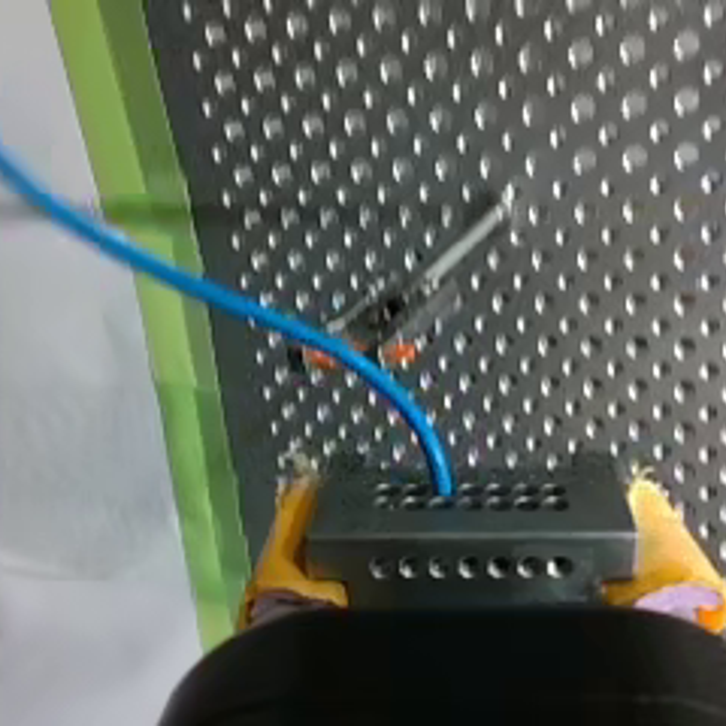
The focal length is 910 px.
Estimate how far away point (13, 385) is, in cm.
53.8
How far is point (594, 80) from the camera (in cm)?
35.8
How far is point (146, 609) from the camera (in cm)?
57.8
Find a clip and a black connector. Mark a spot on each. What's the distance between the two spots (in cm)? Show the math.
Clip: at (388, 316), depth: about 29.4 cm
Black connector: at (476, 546), depth: about 11.2 cm
Offset in the image plane: about 4.9 cm
Depth offset = 29.4 - 11.2 = 18.2 cm
Straight-line distance = sqrt(offset in the image plane^2 + depth offset^2) = sqrt(4.9^2 + 18.2^2) = 18.8 cm
